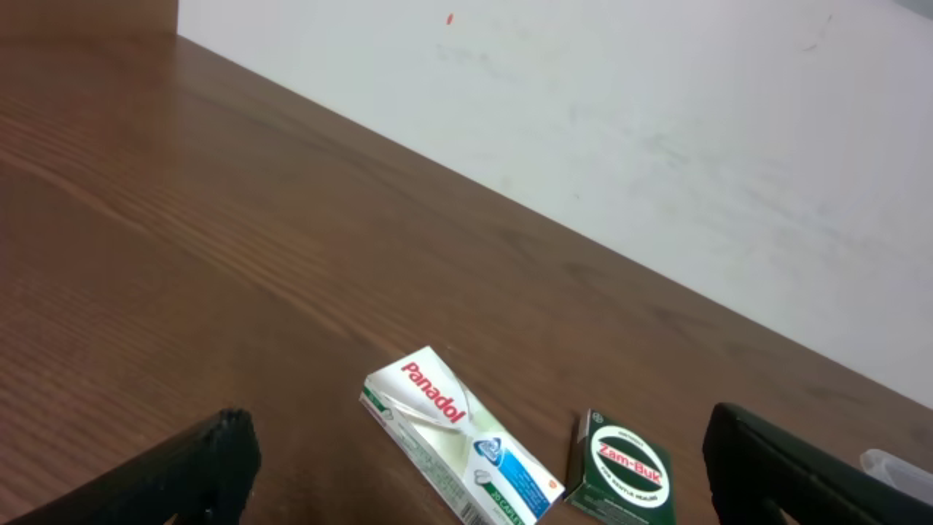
<question>Distance between end-effector fingertips and the white Panadol box at column 500, row 489? No need to be exact.</question>
<answer>0.17 m</answer>
<question>How should I move — left/right, up/down — so the gripper aims at the dark green Zam-Buk ointment box at column 620, row 489? No need to be exact.</question>
<answer>Right: 0.09 m; down: 0.17 m</answer>
<question>Quick check: fingertips to the dark green Zam-Buk ointment box at column 620, row 489, along the approach axis, how far? No need to be exact.</question>
<answer>0.12 m</answer>
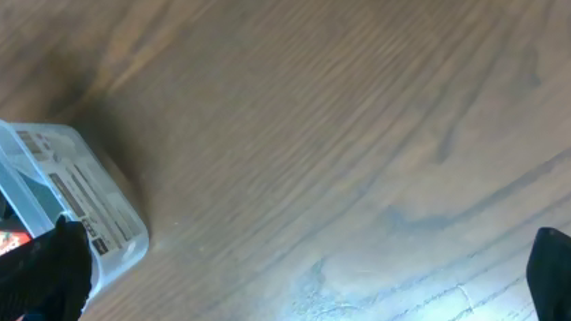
<question>Distance between end-effector fingertips and the container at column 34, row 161? No need to be exact.</question>
<answer>0.21 m</answer>
